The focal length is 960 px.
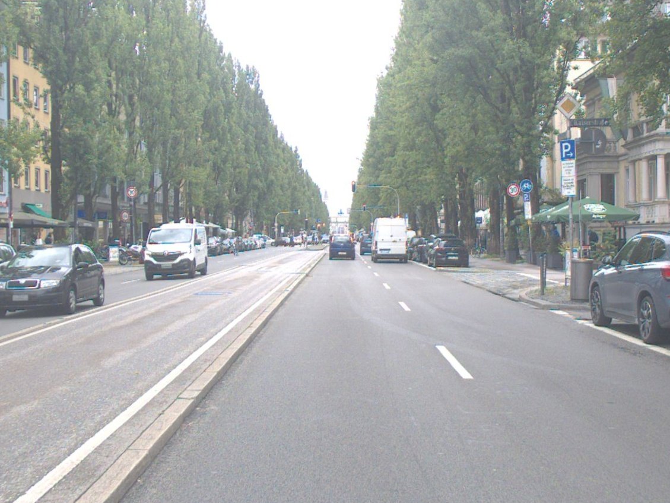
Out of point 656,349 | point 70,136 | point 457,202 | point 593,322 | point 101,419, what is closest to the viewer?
point 101,419

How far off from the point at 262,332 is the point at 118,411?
740 cm

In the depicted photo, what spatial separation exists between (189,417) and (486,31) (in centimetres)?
4130

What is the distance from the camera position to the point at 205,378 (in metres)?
9.69

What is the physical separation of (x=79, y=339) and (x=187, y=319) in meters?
3.16

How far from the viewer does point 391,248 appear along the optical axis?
55.5 metres

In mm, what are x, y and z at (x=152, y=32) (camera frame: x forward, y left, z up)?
(77245, 14745, 16851)

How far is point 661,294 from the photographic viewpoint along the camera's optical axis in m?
13.6

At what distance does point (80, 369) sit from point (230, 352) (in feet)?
7.11

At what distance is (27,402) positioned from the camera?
820cm

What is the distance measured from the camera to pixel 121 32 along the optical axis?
63658mm

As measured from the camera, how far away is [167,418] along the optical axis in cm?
759

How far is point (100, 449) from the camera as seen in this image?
641 centimetres

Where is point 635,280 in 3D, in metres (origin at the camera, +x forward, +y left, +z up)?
(14.62, -4.59, -0.42)

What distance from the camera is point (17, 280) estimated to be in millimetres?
19486

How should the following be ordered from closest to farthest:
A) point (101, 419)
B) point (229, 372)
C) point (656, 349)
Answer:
point (101, 419), point (229, 372), point (656, 349)

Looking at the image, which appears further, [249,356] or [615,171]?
[615,171]

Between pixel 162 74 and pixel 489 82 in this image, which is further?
pixel 162 74

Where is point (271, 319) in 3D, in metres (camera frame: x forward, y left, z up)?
(17.20, 1.14, -1.17)

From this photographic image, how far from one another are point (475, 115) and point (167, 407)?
4917 cm

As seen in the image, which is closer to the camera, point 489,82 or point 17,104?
point 489,82

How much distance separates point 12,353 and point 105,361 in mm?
1900

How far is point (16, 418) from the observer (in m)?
7.74
